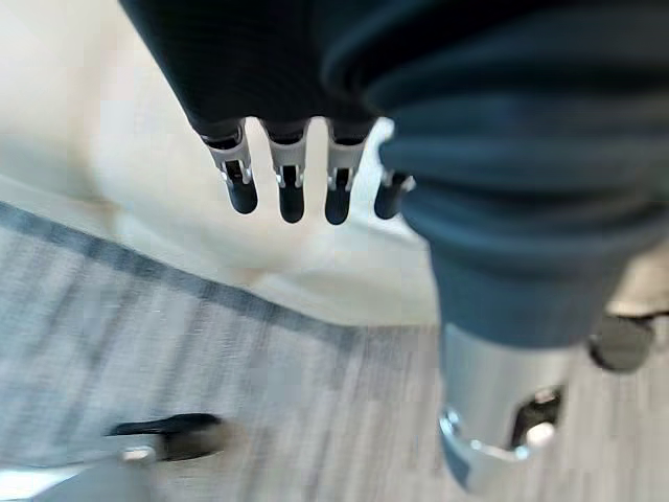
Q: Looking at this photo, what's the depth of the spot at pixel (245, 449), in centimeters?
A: 55.7 centimeters
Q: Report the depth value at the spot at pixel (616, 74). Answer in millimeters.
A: 41 millimeters
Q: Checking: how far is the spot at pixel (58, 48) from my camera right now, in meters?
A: 0.197 meters
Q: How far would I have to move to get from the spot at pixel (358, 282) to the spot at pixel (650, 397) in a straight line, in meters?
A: 1.229 meters
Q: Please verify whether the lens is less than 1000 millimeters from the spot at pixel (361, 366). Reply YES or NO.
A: YES
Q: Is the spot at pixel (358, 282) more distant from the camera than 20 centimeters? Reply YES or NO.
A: YES
